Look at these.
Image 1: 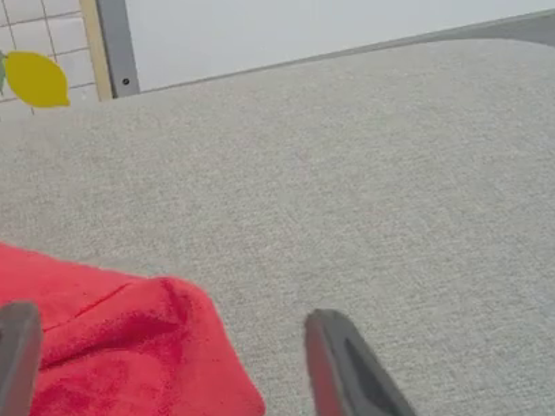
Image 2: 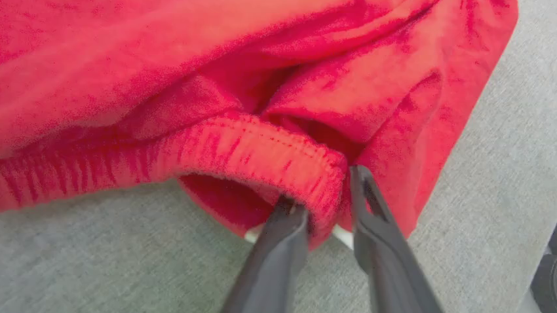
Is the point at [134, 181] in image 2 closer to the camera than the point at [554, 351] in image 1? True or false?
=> true
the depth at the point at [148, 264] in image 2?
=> 12.3 centimetres
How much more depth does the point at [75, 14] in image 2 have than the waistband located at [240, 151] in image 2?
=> 2.3 centimetres
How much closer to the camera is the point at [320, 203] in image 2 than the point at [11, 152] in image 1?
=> 28.6 centimetres
